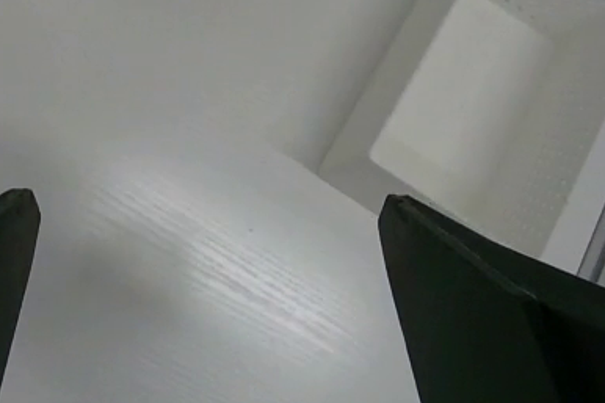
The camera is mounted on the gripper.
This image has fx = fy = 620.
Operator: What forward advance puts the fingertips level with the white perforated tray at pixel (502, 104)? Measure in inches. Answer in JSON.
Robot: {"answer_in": 9.5}
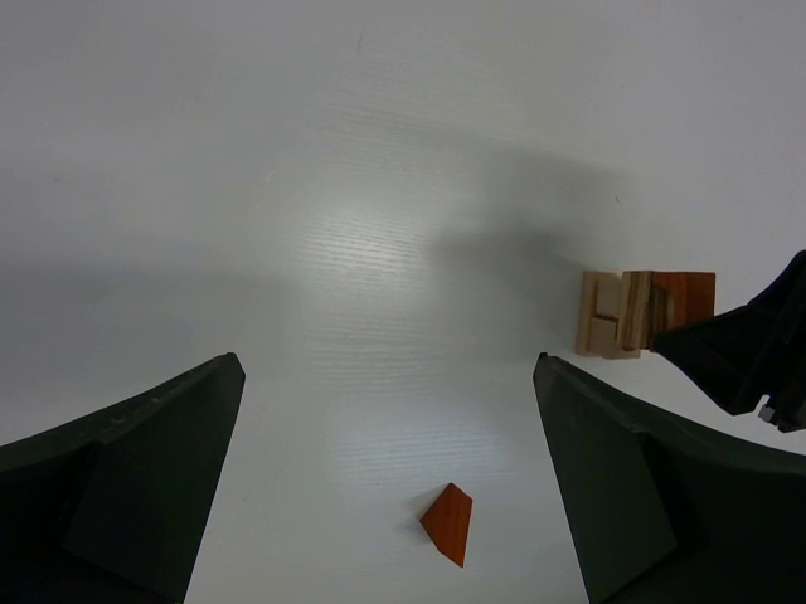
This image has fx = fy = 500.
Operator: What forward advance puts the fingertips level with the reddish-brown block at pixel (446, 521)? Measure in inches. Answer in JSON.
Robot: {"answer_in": 1.5}
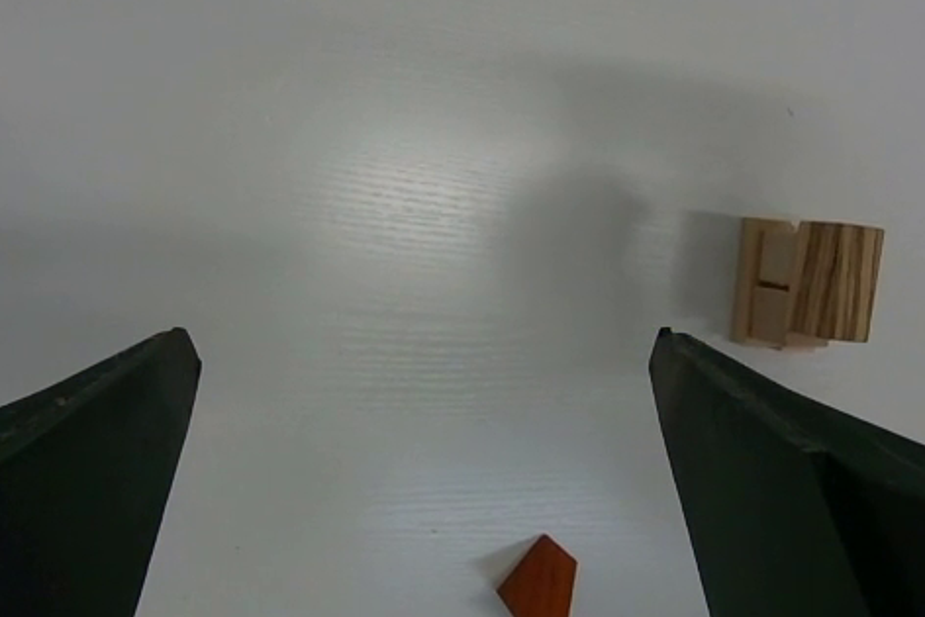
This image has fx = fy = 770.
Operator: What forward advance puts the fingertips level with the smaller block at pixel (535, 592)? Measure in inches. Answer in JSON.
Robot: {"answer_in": 1.6}
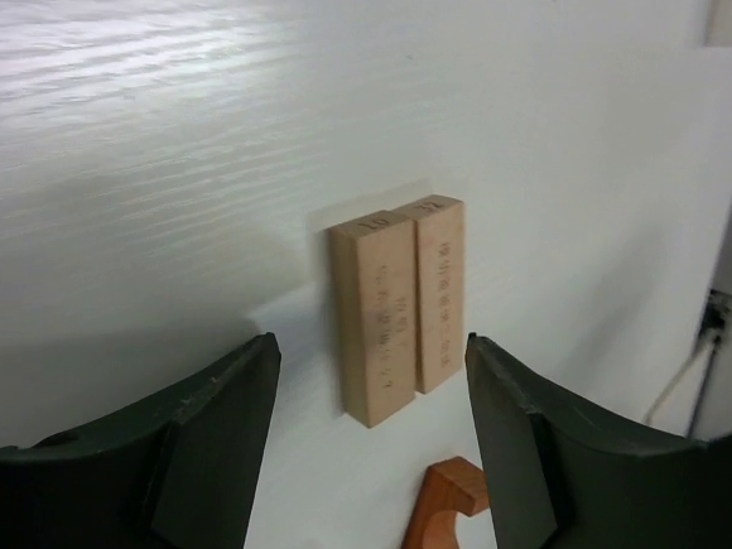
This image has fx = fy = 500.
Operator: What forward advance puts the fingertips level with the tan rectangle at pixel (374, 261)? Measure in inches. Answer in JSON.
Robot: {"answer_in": 0.9}
